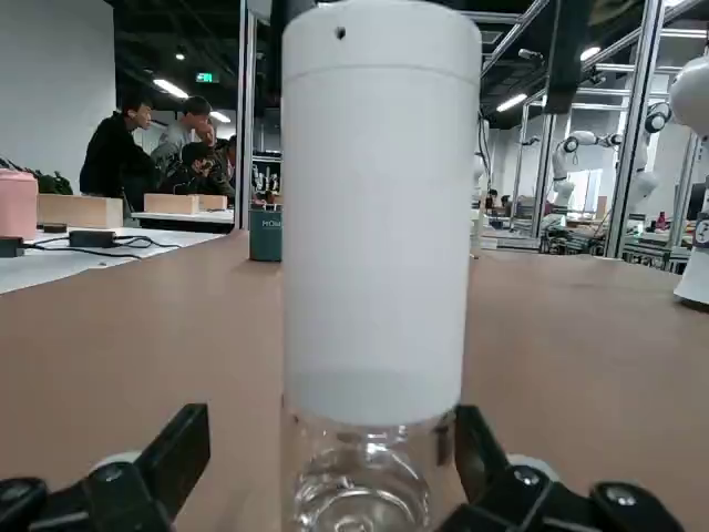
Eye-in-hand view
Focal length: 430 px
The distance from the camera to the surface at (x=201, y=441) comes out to 13.5 centimetres.
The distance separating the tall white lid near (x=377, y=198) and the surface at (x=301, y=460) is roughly 8.3 centimetres.
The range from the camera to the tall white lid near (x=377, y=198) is 11.3 centimetres.
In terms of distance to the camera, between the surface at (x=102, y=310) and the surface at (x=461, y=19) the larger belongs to the surface at (x=102, y=310).
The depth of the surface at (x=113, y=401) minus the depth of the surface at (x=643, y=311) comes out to -34.8 centimetres.
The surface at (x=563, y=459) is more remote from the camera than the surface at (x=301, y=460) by 10.8 centimetres.
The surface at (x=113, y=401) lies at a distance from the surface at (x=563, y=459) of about 27.5 centimetres.
